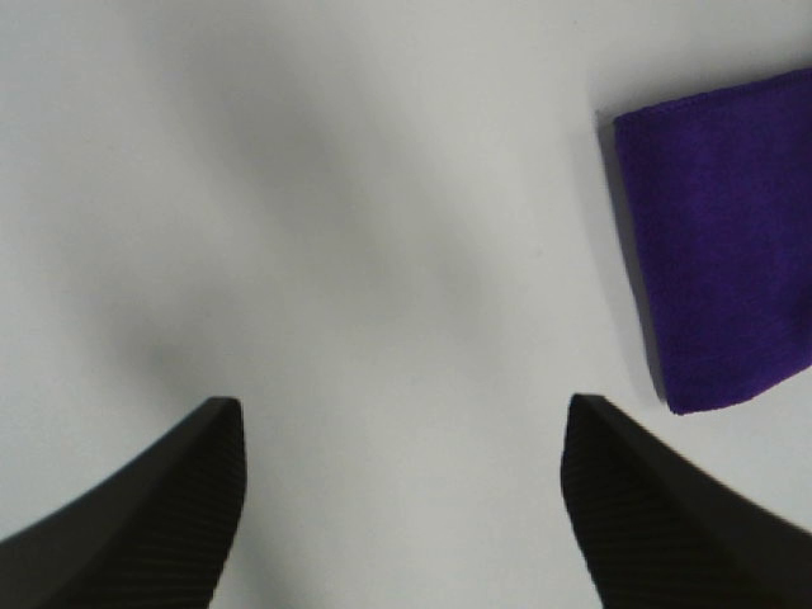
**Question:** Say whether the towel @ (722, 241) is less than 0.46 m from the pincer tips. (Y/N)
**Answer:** Y

